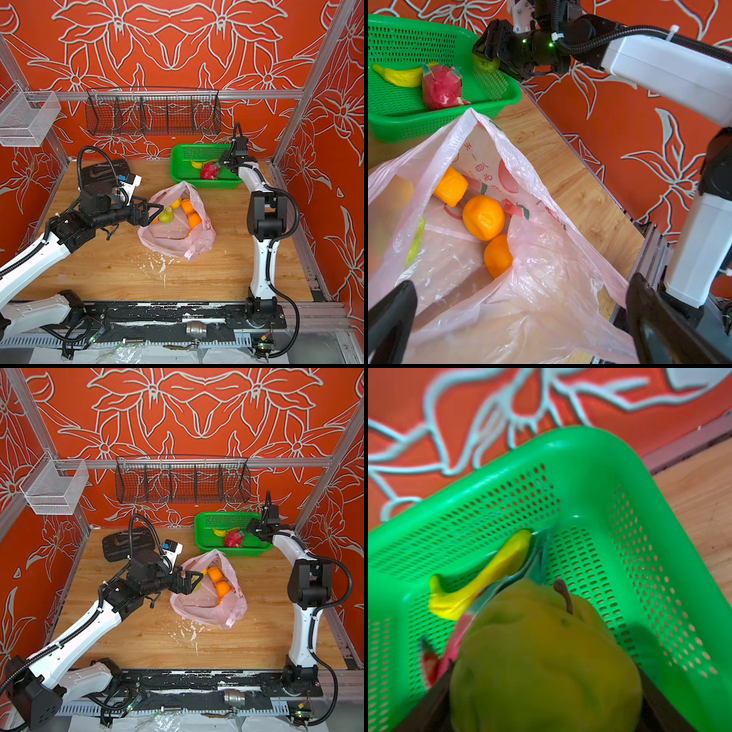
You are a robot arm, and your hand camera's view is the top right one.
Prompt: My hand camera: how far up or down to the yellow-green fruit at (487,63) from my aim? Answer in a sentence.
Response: In the gripper frame, the vertical correction needed to align with the yellow-green fruit at (487,63) is 0.070m up.

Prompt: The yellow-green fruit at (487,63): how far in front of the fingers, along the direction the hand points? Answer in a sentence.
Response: Along where the gripper points, the separation between its tips and the yellow-green fruit at (487,63) is 0.427m.

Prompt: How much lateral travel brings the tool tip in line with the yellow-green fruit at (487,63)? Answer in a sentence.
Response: Seen from the wrist camera, the yellow-green fruit at (487,63) is offset from the fingertips by 0.061m left.

